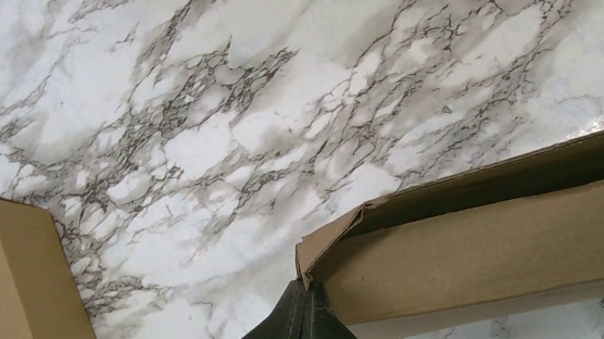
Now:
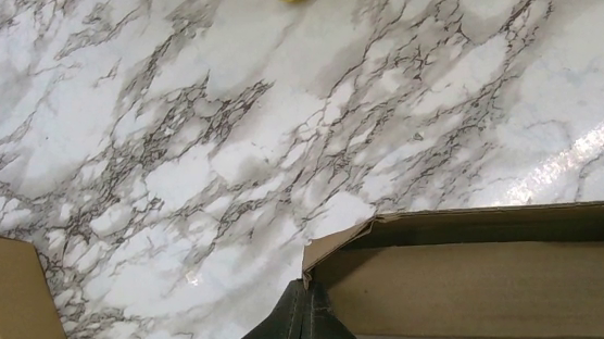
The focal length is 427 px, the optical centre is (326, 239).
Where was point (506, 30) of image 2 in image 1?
[541, 1]
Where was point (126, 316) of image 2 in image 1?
[144, 285]
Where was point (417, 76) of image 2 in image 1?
[447, 47]
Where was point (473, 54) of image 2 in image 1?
[505, 26]
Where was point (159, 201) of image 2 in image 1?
[178, 170]
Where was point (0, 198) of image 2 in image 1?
[14, 163]
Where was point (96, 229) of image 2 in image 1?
[113, 197]
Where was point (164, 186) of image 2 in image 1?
[184, 154]
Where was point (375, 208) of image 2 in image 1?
[400, 181]
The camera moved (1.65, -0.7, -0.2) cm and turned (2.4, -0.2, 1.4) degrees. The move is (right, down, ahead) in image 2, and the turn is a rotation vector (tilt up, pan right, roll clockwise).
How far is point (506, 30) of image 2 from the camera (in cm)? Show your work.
Match in image 1: (541, 1)
Lens distortion: small
Corrected for the turn = (541, 1) rotated by (-2.4, 0.2, -1.4) degrees = (533, 18)
Shift in x = 533 - 506 = 27 px
Pixels from centre = 533 - 326 = 207 px
Depth = (focal length × move right - pixels from centre × move ahead) / shift = (427 × 1.65 - 207 × (-0.2)) / 27 = (704.55 - (-41.4)) / 27 = 745.95 / 27 = 27.6 cm
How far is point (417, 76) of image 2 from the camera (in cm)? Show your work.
Match in image 1: (447, 47)
Lens distortion: small
Corrected for the turn = (447, 47) rotated by (-2.4, 0.2, -1.4) degrees = (442, 65)
Shift in x = 442 - 417 = 25 px
Pixels from centre = 442 - 326 = 116 px
Depth = (focal length × move right - pixels from centre × move ahead) / shift = (427 × 1.65 - 116 × (-0.2)) / 25 = (704.55 - (-23.2)) / 25 = 727.75 / 25 = 29.1 cm
